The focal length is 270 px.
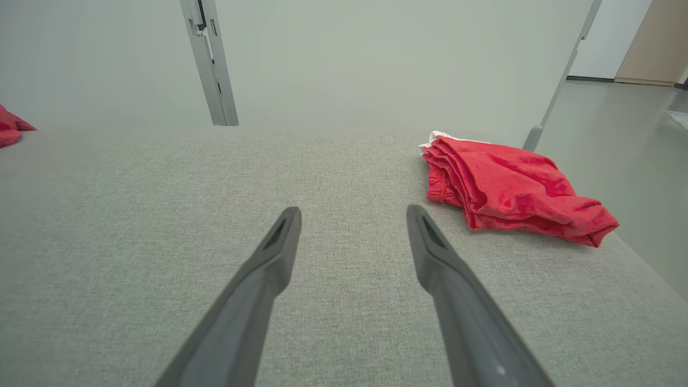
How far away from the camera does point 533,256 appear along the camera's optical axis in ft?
0.767

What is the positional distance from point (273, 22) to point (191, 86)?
28.1 cm

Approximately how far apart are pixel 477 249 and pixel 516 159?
13.5 cm

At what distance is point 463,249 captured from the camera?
0.770ft

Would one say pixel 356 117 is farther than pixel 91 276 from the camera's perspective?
Yes

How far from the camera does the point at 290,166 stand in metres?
0.325

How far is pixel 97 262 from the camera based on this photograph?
0.203 meters

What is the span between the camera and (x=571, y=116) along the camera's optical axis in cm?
212.2

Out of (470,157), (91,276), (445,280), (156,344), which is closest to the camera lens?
(445,280)

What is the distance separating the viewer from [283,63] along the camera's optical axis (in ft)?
2.278

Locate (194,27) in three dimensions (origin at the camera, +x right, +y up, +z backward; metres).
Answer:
(-0.362, 0.404, -0.630)

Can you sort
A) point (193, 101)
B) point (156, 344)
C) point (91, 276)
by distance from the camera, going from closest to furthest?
point (156, 344), point (91, 276), point (193, 101)

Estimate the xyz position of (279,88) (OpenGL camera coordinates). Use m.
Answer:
(-0.176, 0.290, -0.730)

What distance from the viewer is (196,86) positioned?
2.330 ft

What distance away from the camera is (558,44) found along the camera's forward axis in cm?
72.3

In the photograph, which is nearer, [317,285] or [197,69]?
[317,285]

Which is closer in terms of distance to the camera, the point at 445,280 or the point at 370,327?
the point at 445,280

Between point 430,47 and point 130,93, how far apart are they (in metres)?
0.822

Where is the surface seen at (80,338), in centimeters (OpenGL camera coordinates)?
(-16.9, -9.3, -16.2)

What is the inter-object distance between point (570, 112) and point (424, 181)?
108.13 inches

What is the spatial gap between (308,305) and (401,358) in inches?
2.73

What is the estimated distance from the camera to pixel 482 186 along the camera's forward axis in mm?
236

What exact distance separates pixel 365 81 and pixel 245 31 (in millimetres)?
329
